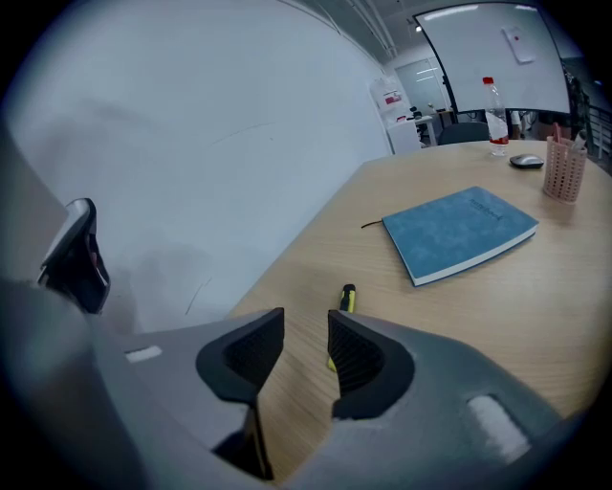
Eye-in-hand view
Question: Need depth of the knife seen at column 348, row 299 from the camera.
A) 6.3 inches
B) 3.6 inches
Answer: A

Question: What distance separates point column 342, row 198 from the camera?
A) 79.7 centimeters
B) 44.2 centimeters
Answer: B

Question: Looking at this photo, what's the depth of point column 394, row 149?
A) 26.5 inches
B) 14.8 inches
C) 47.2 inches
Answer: C

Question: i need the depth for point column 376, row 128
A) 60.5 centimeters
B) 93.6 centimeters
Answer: B

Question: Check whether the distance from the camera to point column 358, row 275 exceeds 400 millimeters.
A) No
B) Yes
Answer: A

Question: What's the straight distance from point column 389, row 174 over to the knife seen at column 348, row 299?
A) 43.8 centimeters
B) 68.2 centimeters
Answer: A

